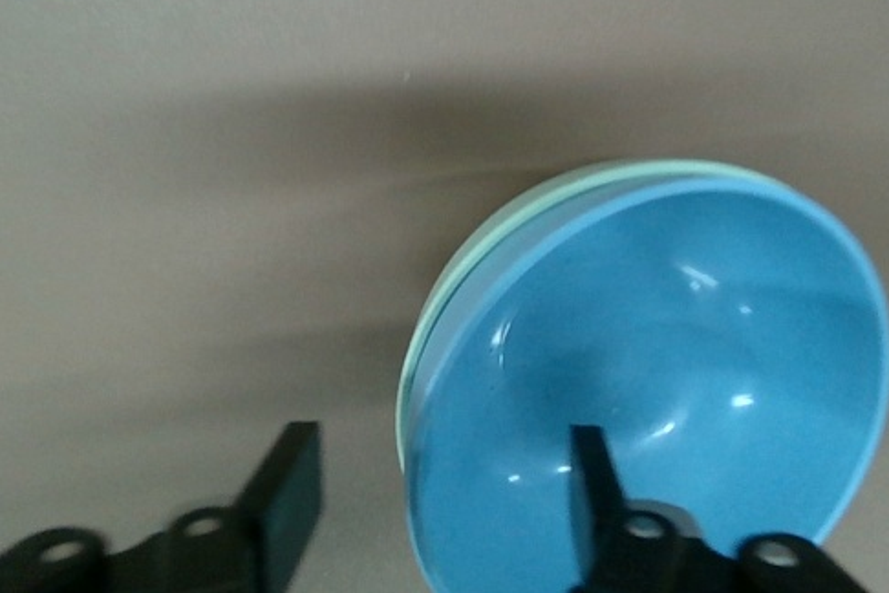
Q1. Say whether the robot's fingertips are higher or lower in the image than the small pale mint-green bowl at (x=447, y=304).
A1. In the image, the robot's fingertips appear lower than the small pale mint-green bowl at (x=447, y=304).

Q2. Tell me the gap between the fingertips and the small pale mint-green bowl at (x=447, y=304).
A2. Distance is 3.6 cm.

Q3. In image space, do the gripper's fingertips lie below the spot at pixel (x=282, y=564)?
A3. No.

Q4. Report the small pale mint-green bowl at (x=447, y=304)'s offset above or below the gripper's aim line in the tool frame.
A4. Move the gripper 3.4 cm up.

